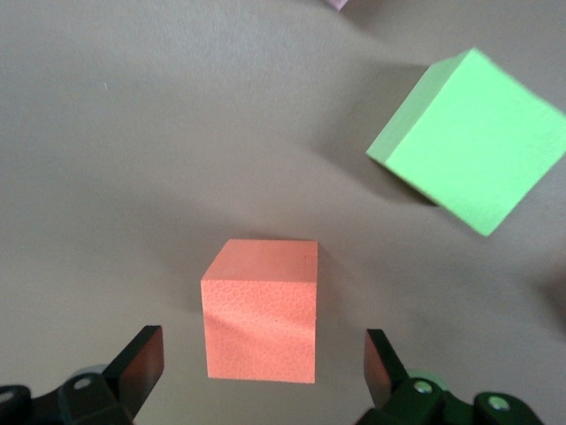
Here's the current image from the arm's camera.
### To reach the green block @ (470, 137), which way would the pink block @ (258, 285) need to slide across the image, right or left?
right

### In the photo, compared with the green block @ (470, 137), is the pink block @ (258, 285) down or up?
down

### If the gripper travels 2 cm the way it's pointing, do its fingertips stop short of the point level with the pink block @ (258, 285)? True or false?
False

